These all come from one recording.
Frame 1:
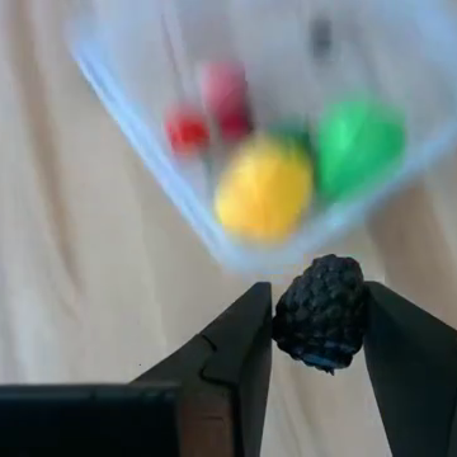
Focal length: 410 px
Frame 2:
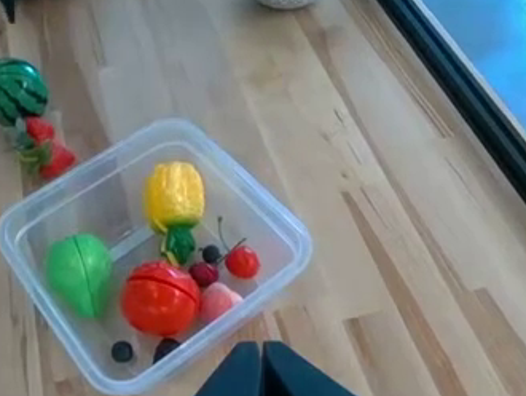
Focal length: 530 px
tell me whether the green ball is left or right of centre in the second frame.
Left.
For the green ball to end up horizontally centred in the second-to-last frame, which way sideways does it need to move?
Left.
